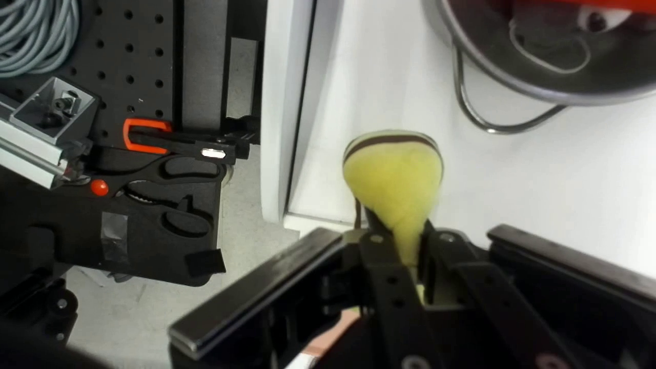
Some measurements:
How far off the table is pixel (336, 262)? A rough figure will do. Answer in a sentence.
It's 93 millimeters up.
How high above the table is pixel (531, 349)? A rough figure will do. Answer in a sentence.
It's 138 millimeters up.
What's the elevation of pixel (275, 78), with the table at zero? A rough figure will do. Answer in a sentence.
It's 53 millimeters up.
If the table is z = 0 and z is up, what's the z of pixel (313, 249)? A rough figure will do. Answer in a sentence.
It's 96 millimeters up.
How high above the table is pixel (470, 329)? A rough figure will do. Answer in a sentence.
Its height is 125 millimeters.
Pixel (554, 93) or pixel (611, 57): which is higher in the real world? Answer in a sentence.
It's pixel (554, 93).
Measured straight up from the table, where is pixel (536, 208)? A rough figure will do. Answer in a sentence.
Its height is 0 millimeters.
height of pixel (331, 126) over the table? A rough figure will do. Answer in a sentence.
It's 0 millimeters up.
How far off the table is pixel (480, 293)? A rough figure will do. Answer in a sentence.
It's 118 millimeters up.
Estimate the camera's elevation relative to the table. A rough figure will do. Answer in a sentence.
The camera is at 200 millimeters.
